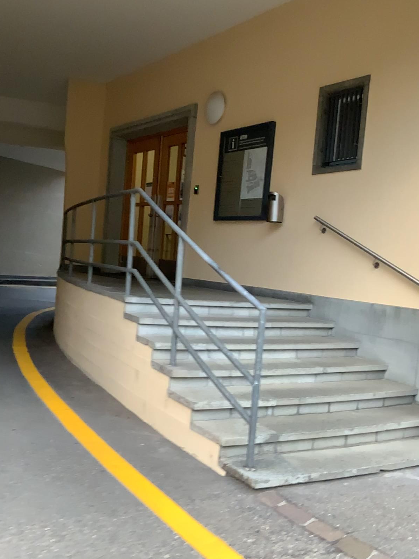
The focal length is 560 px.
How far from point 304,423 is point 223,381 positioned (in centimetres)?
65

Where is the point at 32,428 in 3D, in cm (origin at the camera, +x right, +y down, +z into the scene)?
(-123, 104, 387)

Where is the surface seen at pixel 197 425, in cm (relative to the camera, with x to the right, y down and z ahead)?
(-8, 97, 367)

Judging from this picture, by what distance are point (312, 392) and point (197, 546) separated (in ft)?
6.85

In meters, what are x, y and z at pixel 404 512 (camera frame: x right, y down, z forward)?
(1.09, 1.30, 3.08)

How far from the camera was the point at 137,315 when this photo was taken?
4.83 metres

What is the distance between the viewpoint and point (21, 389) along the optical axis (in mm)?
4705

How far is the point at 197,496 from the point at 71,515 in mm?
707

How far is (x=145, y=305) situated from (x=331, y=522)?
254cm

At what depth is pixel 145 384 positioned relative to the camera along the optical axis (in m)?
4.20

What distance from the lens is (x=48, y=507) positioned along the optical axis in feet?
9.12

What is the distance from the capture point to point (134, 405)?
4.29 m

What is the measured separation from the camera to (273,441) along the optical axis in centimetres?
368

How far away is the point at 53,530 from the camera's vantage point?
2.57 metres

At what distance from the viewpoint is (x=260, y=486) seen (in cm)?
322

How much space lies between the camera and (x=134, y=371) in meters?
4.32
